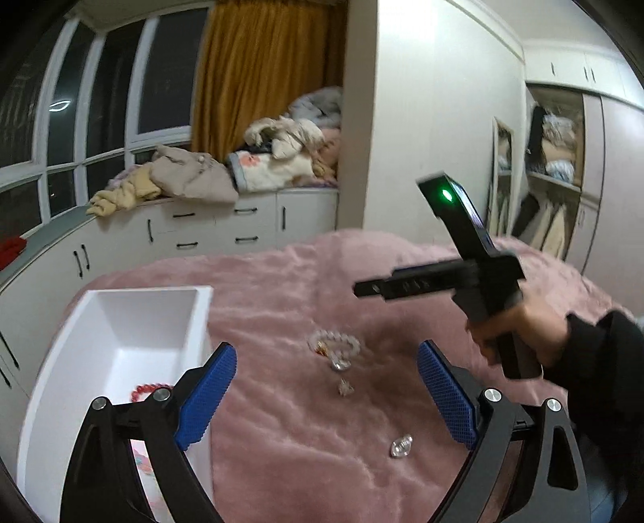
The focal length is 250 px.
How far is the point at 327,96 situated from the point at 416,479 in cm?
174.0

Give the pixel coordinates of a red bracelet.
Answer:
[145, 391]

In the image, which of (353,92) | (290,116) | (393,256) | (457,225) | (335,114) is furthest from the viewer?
(290,116)

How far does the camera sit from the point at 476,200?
60.20 inches

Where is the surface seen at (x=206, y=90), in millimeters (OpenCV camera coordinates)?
(-806, -1270, 1185)

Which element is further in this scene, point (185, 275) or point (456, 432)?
point (185, 275)

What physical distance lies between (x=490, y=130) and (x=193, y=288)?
6.722 ft

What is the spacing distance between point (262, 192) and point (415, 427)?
1277 millimetres

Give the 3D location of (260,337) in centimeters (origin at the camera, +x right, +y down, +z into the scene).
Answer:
(-8.7, 8.4, 32.4)

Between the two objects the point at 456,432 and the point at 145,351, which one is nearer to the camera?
the point at 456,432

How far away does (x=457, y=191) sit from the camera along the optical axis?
178 millimetres

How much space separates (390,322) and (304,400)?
0.174m

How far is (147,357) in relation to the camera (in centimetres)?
26.0

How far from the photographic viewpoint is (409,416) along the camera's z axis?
23.4 centimetres

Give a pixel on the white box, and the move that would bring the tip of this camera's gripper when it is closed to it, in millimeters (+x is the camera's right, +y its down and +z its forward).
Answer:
[121,322], offset (-263, 25, 106)

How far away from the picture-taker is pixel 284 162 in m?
1.201

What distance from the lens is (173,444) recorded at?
0.049m

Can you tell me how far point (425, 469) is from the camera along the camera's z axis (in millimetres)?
174

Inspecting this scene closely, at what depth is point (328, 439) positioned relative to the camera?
21.2 centimetres
